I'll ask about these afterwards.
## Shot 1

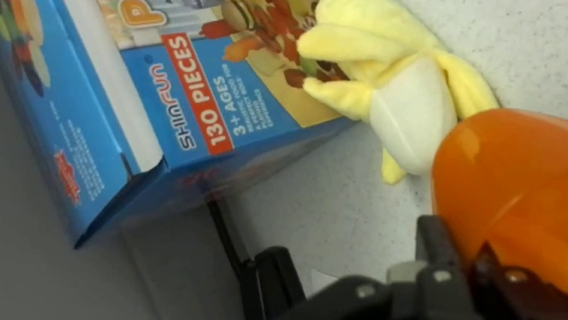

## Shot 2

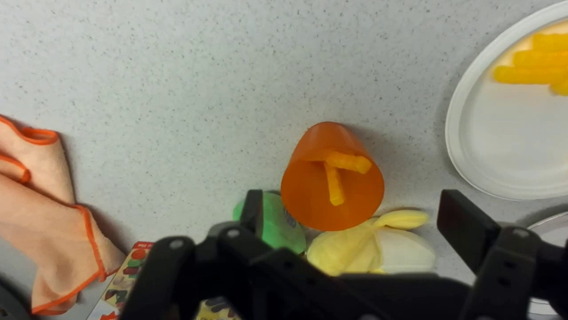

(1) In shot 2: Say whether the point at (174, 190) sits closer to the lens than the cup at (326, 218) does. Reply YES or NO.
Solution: NO
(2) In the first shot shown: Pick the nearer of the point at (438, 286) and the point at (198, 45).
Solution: point at (438, 286)
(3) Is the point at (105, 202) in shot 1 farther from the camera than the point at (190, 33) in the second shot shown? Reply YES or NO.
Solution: YES
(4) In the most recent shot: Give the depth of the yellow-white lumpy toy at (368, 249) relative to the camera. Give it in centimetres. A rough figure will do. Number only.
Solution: 31
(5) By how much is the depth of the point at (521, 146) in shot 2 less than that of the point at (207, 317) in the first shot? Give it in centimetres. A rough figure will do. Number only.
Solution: 27
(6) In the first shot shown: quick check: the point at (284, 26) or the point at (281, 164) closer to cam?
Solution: point at (284, 26)
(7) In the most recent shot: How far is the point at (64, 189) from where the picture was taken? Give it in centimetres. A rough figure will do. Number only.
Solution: 35
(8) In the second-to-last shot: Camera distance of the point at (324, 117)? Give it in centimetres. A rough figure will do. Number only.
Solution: 35
